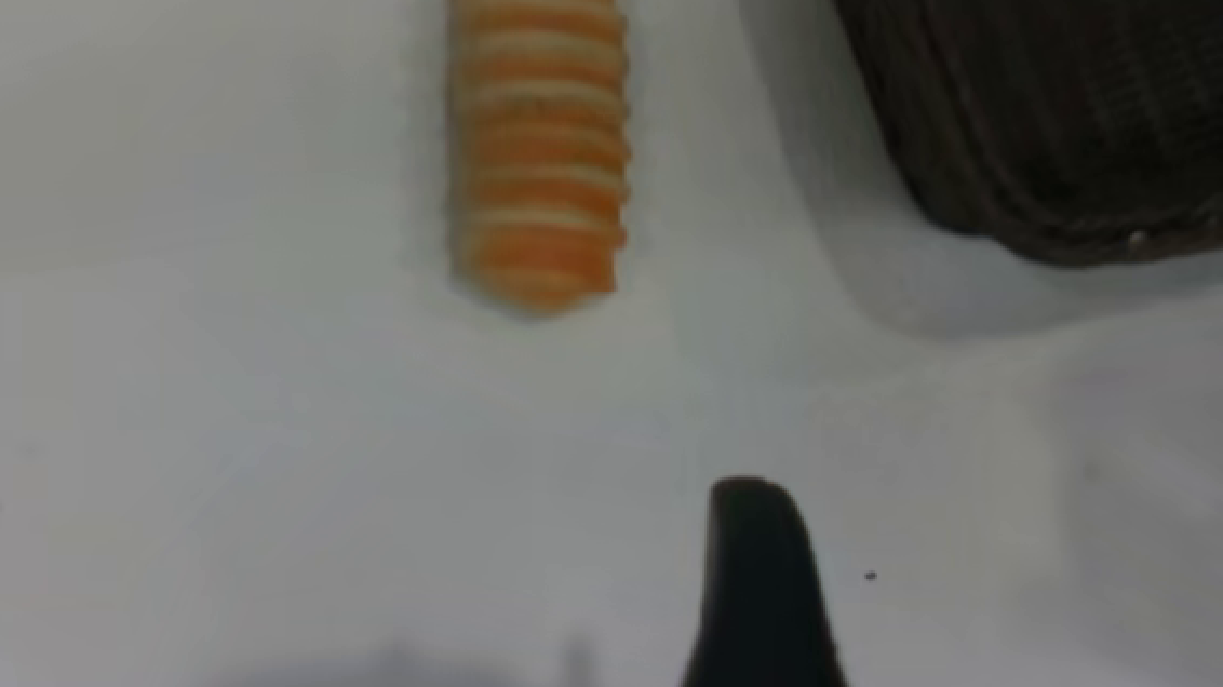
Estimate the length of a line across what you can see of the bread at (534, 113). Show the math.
Actual size ~ 6.2 cm
Opposite edges: (453, 115), (628, 111)
Size in the image = sqrt((628 - 453)**2 + (115 - 111)**2) = 175 px
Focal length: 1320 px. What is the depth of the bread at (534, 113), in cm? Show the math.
Depth = focal length * actual size / size in the image = 1320 * 6.2 / 175 = 46.8 cm
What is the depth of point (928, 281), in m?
0.483
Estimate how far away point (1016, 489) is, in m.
0.464
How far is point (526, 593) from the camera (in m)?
0.441
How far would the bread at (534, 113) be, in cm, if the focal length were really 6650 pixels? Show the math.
Depth = focal length * actual size / size in the image = 6650 * 6.2 / 175 = 235.6 cm
